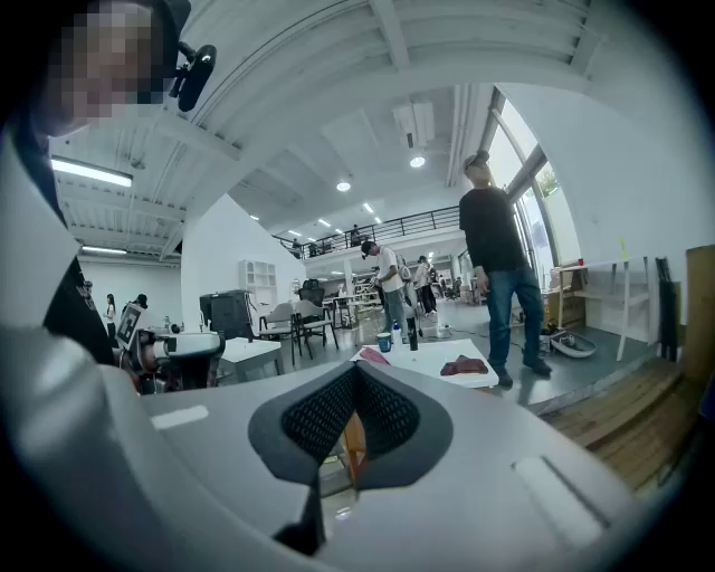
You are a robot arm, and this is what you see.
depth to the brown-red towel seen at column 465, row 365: 0.51 m.
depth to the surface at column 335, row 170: 6.27 m.
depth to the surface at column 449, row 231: 5.79 m.
